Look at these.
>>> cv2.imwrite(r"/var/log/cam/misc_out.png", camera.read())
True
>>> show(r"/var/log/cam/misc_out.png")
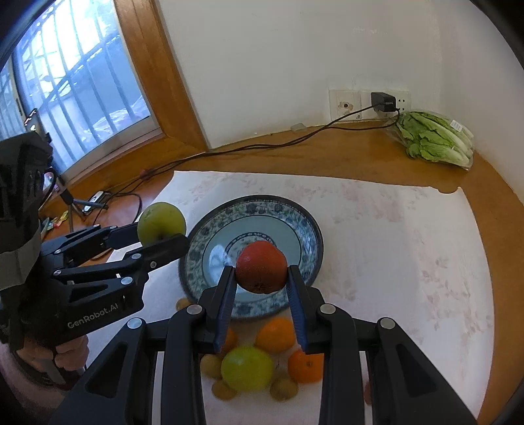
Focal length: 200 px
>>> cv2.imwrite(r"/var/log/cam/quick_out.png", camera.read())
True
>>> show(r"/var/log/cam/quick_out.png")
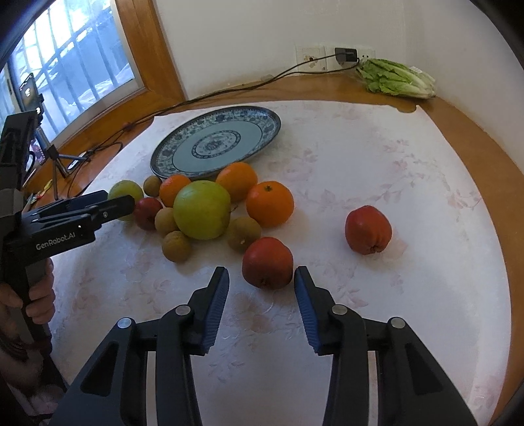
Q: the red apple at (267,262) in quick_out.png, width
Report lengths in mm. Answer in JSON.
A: {"value_mm": 30}
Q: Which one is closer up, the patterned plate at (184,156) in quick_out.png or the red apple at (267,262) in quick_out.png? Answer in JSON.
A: {"value": "red apple"}
